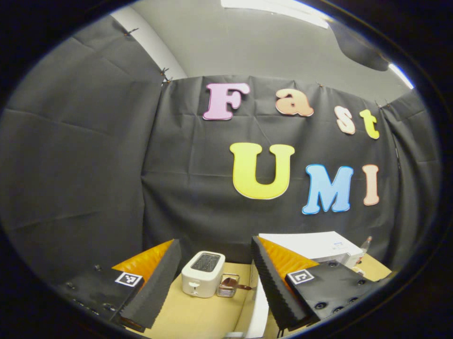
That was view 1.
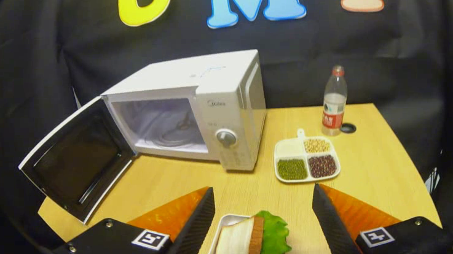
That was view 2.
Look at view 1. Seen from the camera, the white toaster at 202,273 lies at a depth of 41 centimetres.
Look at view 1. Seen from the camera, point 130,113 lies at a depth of 66 centimetres.
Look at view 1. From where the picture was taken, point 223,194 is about 77 centimetres away.
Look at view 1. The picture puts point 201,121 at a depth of 89 centimetres.
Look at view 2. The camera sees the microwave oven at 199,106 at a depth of 37 centimetres.
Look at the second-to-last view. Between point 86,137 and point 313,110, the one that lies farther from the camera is point 313,110.
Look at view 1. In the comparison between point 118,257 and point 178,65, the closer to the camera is point 118,257.
